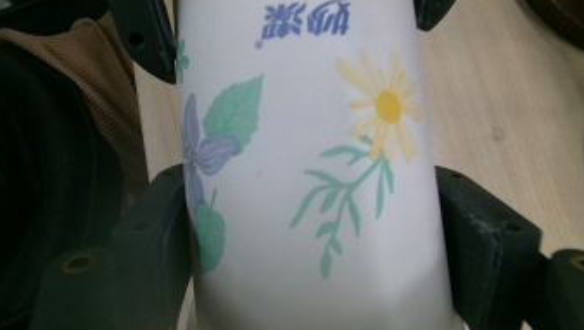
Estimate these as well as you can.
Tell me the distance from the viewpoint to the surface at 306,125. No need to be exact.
~6cm
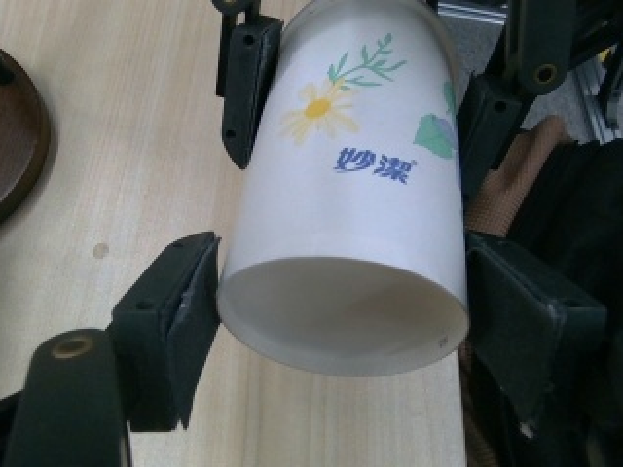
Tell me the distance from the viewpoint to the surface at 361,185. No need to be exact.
~8cm
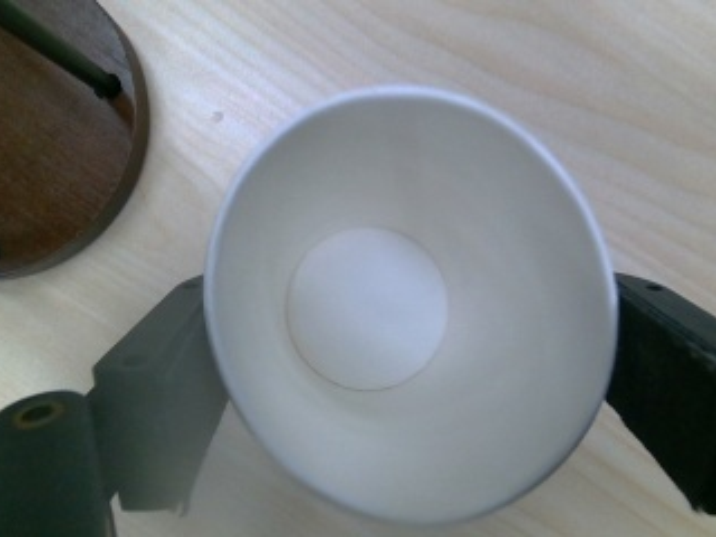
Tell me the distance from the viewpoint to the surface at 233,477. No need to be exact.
~16cm
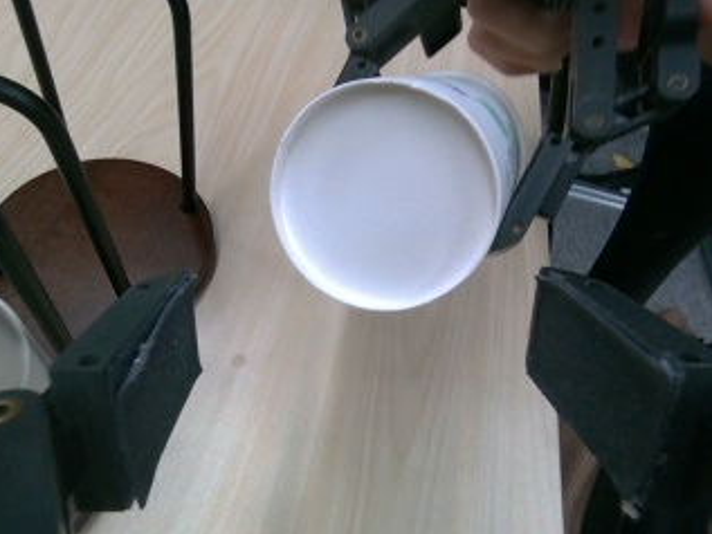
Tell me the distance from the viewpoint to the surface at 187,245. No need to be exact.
~23cm
